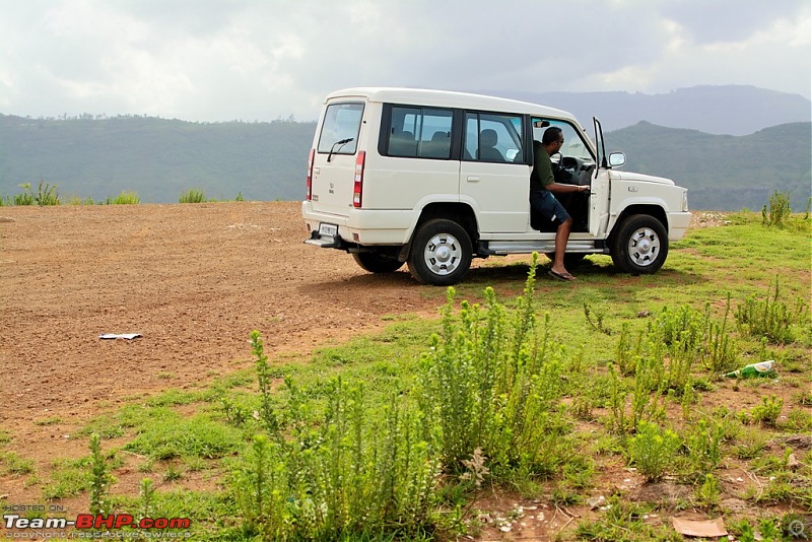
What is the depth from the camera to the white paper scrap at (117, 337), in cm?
776.6
